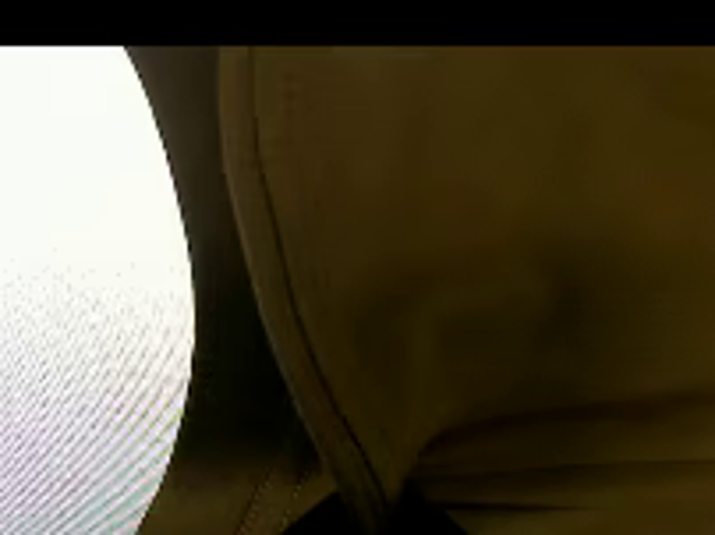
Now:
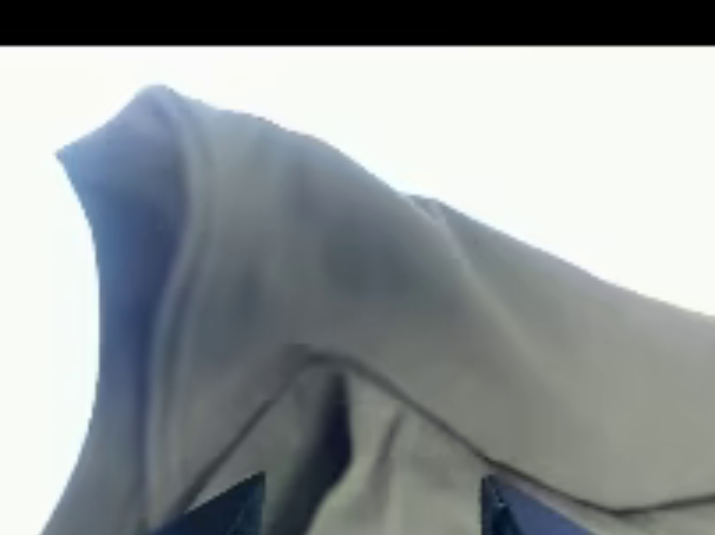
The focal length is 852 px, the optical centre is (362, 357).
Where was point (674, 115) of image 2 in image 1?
out of view
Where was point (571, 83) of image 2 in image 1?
out of view
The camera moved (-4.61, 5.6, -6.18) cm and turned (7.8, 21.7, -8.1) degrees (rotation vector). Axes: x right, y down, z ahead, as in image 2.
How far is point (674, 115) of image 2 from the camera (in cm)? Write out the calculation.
In image 1: out of view, so can't triangulate
Estimated depth ≈ 30.3 cm
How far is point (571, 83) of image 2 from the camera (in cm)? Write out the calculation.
In image 1: out of view, so can't triangulate
Estimated depth ≈ 27.6 cm
